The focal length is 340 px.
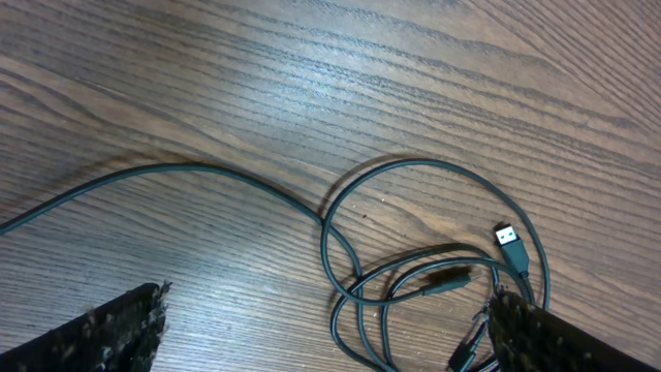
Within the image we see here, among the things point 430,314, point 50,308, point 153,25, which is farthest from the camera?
point 430,314

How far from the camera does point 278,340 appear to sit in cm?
22.4

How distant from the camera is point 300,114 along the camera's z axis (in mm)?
184

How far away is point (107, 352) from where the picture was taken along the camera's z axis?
0.238 feet

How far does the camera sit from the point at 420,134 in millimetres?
208

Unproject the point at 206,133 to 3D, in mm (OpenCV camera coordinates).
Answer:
(-65, -28, 173)

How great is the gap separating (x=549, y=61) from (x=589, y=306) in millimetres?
234

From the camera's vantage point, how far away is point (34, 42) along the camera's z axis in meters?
0.144

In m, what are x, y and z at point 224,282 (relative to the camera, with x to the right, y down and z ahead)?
(-0.064, 0.057, 0.201)

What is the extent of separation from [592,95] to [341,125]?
0.187 meters

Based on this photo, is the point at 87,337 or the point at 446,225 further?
the point at 446,225

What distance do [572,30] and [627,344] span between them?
0.331 metres

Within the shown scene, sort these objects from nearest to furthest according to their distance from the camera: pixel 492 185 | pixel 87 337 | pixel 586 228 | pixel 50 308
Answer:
pixel 87 337
pixel 50 308
pixel 492 185
pixel 586 228

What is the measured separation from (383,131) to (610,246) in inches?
9.74

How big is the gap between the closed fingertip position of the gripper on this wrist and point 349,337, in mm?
163

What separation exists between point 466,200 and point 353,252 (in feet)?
0.286

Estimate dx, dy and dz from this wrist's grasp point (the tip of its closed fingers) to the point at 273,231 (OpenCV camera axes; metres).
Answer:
(-0.034, -0.007, 0.105)

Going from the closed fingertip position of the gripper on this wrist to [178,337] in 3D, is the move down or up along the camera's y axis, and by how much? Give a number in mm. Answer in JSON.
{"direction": "down", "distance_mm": 58}

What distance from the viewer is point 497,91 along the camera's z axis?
0.213 m

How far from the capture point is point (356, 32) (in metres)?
0.179

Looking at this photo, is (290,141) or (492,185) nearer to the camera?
(290,141)

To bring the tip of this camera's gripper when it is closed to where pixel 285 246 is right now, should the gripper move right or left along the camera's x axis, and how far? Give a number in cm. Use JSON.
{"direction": "left", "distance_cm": 2.7}

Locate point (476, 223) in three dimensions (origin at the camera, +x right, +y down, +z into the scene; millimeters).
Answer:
(104, 26, 241)

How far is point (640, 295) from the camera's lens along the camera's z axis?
0.325 metres

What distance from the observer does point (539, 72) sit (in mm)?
218

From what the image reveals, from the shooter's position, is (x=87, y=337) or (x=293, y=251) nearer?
(x=87, y=337)
